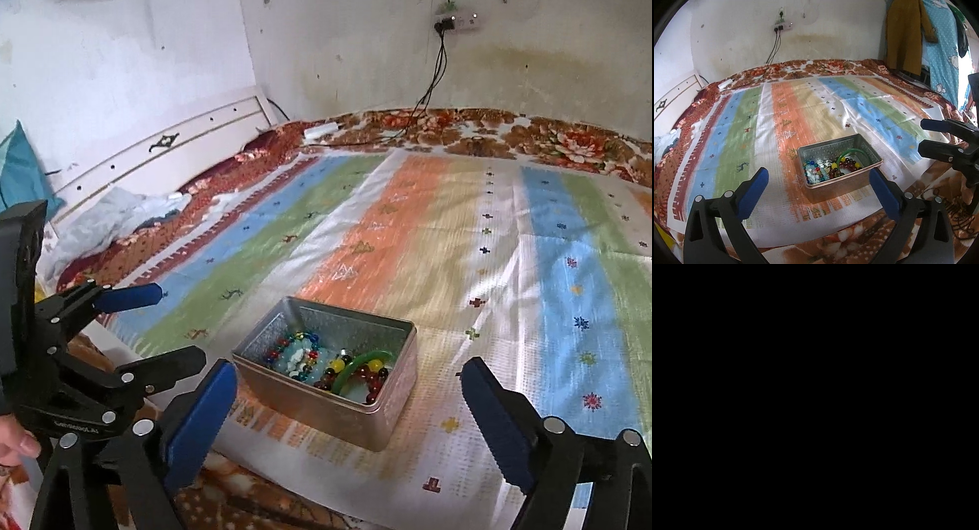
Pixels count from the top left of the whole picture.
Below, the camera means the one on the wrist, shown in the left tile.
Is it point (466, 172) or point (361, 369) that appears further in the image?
point (466, 172)

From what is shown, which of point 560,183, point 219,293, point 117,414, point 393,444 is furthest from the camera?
point 560,183

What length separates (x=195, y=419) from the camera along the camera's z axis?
0.253 feet

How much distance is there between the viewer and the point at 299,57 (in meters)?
1.17

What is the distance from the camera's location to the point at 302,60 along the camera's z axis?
3.834ft

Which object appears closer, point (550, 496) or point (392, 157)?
point (550, 496)

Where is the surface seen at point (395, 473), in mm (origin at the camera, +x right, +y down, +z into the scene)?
(50, 159, 191)

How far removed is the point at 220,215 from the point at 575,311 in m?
0.75

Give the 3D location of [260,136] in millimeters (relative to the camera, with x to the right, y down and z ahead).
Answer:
(-297, -575, 1269)

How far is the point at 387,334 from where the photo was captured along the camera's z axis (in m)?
0.26

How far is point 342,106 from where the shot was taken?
1.23 metres

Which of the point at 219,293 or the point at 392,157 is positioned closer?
the point at 219,293

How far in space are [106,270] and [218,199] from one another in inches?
14.90

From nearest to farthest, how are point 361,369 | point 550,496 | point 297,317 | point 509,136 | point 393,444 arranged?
point 550,496
point 393,444
point 361,369
point 297,317
point 509,136

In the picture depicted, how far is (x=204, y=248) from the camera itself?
59.9 cm

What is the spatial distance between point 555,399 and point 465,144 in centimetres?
84.3

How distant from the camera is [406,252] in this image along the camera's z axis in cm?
44.8

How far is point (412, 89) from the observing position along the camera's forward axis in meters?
1.03

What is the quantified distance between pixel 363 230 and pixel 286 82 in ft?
3.77

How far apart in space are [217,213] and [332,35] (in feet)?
3.05

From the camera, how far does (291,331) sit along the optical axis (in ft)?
1.05

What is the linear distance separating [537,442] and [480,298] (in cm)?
30.8

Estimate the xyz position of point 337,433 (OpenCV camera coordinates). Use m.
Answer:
(0.007, 0.137, 0.225)
